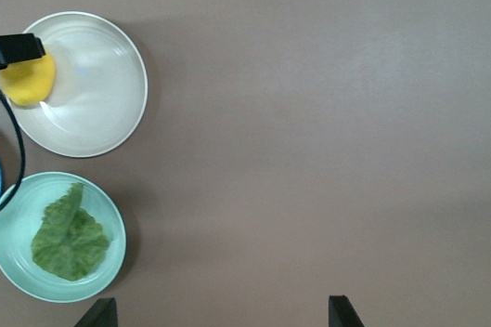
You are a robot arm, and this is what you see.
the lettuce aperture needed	10.8 cm
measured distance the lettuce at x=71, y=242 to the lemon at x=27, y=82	23.2 cm
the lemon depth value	44.8 cm
